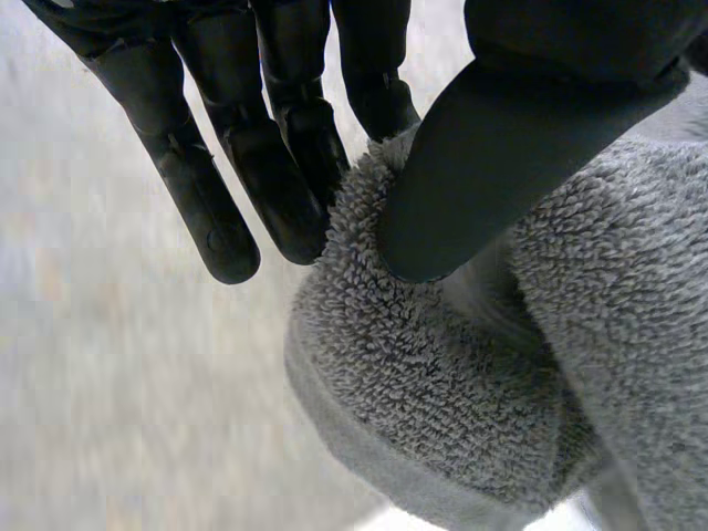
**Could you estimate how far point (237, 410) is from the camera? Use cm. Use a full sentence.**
The range from the camera to point (237, 410) is 57.6 cm.

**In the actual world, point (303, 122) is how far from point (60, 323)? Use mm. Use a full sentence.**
Measured point to point, point (303, 122) and point (60, 323) are 525 mm apart.

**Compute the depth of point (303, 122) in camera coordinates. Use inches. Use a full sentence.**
Seen from the camera, point (303, 122) lies at a depth of 5.5 in.

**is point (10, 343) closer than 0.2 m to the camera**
no

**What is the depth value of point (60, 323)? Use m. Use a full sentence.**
Point (60, 323) lies at roughly 0.523 m from the camera.

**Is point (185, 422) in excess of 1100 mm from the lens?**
no

